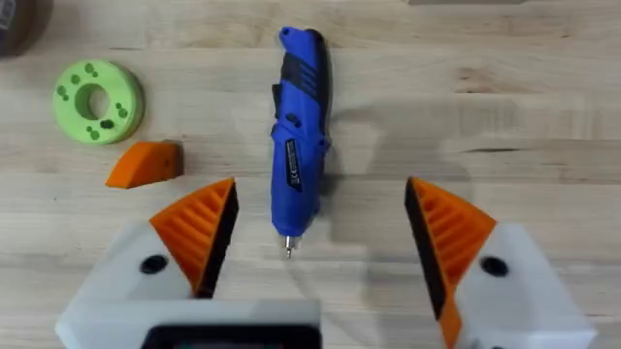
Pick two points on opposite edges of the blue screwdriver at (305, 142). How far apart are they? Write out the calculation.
True span ≈ 5.3 cm
Opposite edges: (273, 142), (328, 143)
Span in the image = sqrt((328 - 273)^2 + (143 - 142)^2) = 55 px
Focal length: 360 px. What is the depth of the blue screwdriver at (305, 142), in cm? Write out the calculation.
Distance from the camera = focal length * true span / span in the image = 360 * 5.3 / 55 = 34.7 cm
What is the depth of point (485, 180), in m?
0.37
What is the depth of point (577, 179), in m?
0.36
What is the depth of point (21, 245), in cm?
40.4
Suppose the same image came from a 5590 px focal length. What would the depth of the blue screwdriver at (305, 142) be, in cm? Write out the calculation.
Distance from the camera = focal length * true span / span in the image = 5590 * 5.3 / 55 = 538.7 cm
